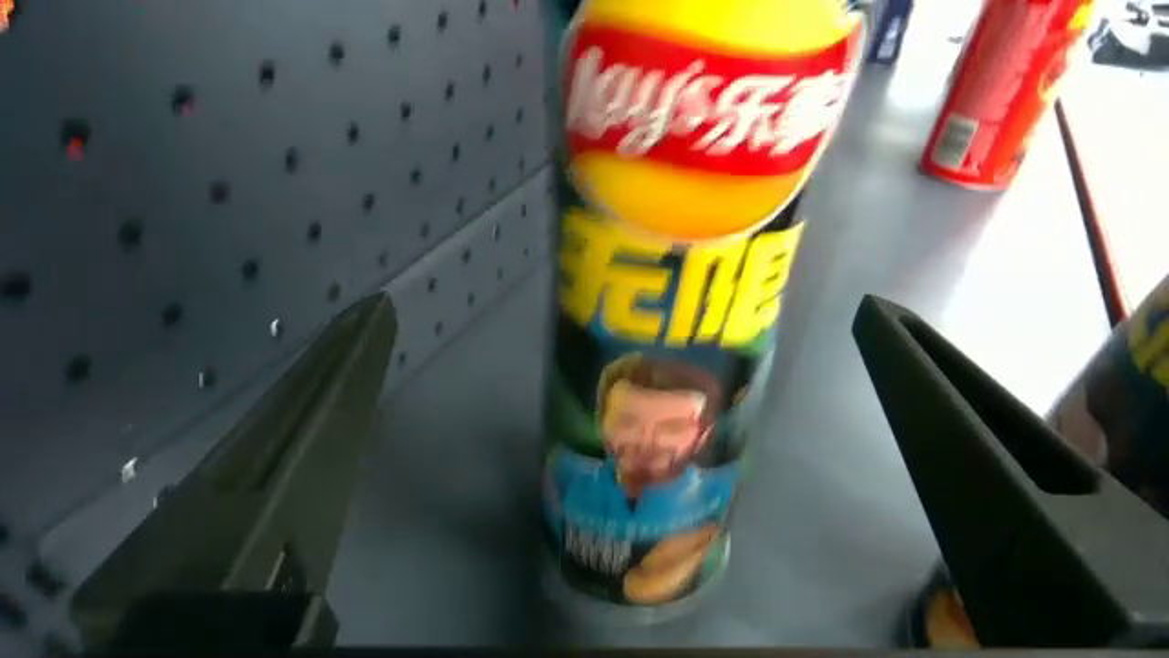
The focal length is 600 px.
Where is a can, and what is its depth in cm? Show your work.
Position in the image: (1016, 52)
Endpoints: (958, 64), (1048, 104)
Apparent size = sqrt((1048 - 958)**2 + (104 - 64)**2) = 98 px
Actual size ~ 6.3 cm
Depth = focal length * actual size / apparent size = 600 * 6.3 / 98 = 38.6 cm
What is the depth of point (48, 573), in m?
0.162
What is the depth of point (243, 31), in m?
0.165
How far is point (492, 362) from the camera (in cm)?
27.9
